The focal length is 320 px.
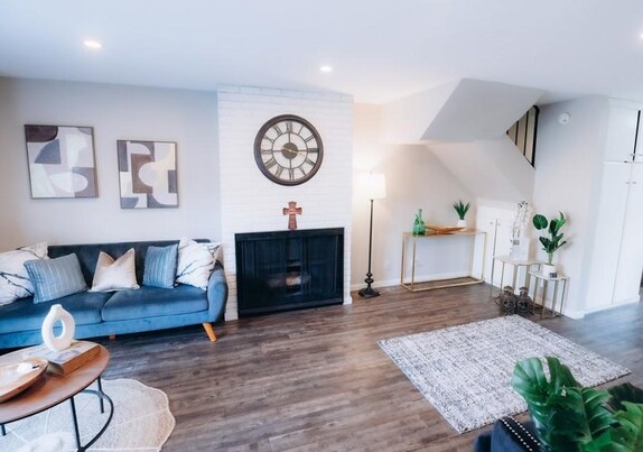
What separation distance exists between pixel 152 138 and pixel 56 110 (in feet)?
2.87

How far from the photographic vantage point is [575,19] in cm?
172

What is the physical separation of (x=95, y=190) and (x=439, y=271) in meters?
4.51

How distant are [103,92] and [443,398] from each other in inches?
161

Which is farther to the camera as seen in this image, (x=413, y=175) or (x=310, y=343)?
(x=413, y=175)

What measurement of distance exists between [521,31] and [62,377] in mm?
3285

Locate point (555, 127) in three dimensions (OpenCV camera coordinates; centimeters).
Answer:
(274, -116, 378)

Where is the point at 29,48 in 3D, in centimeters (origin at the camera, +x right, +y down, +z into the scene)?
(-209, -127, 230)

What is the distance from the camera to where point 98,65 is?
2.67 metres

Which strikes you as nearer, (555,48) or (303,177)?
(555,48)

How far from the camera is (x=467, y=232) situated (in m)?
4.60

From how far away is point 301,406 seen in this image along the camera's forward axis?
2.25 metres

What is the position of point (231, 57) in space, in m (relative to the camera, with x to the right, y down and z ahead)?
(-0.69, -1.29, 2.45)

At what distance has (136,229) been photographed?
353 cm

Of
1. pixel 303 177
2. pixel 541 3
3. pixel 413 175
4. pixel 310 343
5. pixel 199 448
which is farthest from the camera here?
pixel 413 175

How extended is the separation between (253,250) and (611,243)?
4.06 m

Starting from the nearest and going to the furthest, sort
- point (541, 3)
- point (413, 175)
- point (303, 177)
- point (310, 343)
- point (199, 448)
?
point (541, 3), point (199, 448), point (310, 343), point (303, 177), point (413, 175)

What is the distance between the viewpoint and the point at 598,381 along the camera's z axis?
2520 mm

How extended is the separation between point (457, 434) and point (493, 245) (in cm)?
324

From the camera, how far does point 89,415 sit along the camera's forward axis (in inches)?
83.8

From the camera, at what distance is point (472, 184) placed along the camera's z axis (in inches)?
186

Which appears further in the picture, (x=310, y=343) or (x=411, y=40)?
(x=310, y=343)

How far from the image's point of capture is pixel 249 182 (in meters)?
3.48
